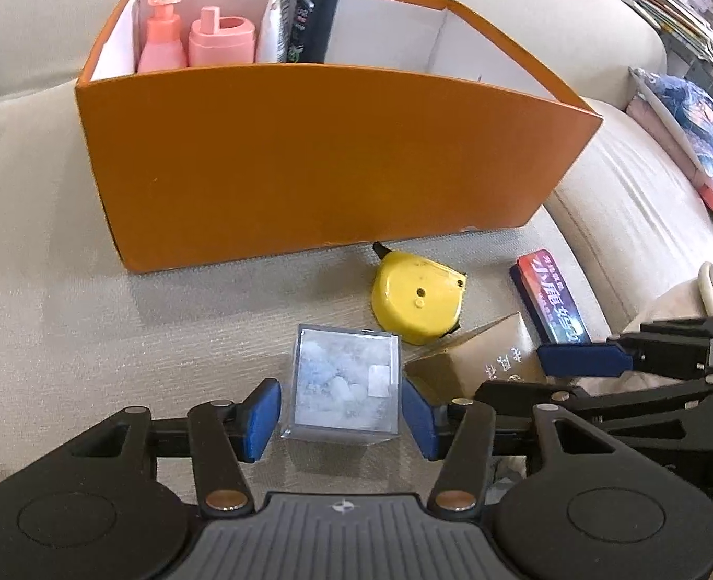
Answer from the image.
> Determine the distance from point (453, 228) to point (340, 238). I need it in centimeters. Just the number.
8.4
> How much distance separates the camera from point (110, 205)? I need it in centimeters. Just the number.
14.2
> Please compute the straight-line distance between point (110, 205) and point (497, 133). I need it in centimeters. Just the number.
19.3
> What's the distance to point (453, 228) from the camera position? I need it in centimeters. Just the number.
26.2
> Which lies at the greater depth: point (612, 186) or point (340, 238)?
point (612, 186)
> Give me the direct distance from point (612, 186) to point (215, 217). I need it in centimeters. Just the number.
46.4
